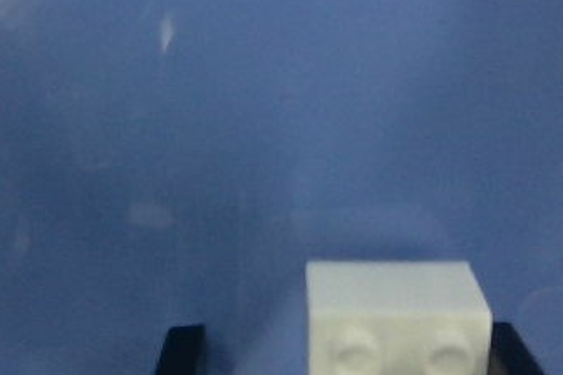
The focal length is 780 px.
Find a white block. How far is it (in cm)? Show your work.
Pixel: (401, 328)
Opposite edges: (309, 362), (486, 362)
Span in pixels = 486 - 309 = 177 px
Real span ~ 3.1 cm
Depth = focal length * real span / span in pixels = 780 * 3.1 / 177 = 13.7 cm
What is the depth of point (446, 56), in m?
0.146
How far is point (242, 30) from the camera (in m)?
0.142
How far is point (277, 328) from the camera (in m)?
0.160
